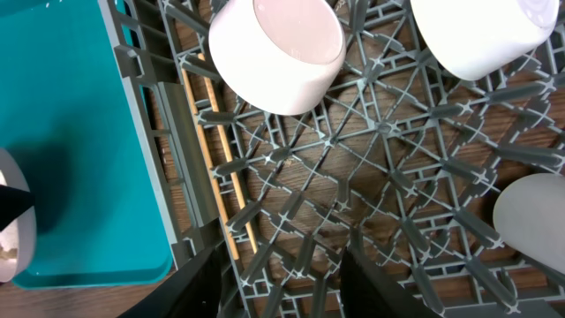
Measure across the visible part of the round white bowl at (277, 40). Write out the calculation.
Actual span ≈ 10.7 cm
Edges: (212, 57), (344, 57)
Apparent span = 344 − 212 = 132 px
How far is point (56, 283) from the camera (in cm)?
42.1
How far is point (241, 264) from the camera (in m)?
0.36
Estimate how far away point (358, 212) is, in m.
0.32
